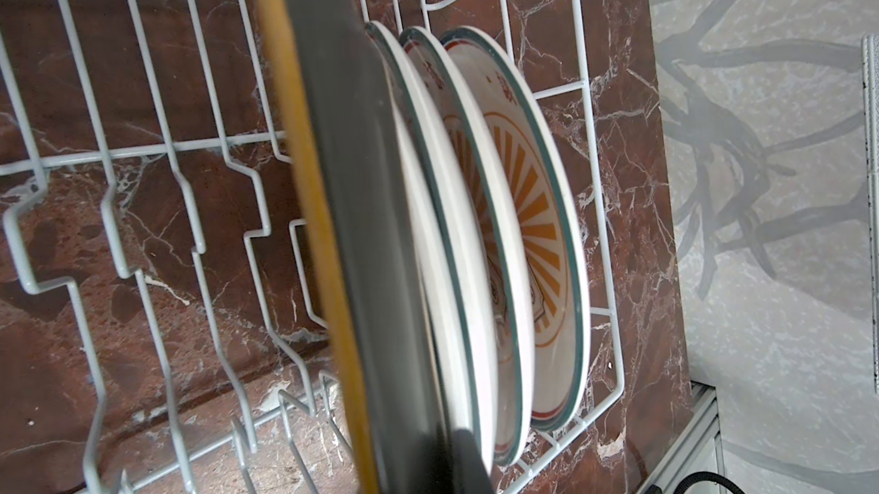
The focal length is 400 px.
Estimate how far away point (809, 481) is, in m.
0.59
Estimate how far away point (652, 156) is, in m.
0.54
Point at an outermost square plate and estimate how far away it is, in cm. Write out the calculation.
Pixel: (503, 87)
Edge pixels: (488, 35), (576, 408)
Size in the image = √((576 − 488)² + (408 − 35)²) = 383 px
True size ≈ 13.7 cm
Distance from the camera = focal length × true size ÷ size in the image = 400 × 13.7 ÷ 383 = 14.3 cm
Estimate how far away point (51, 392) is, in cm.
19.5
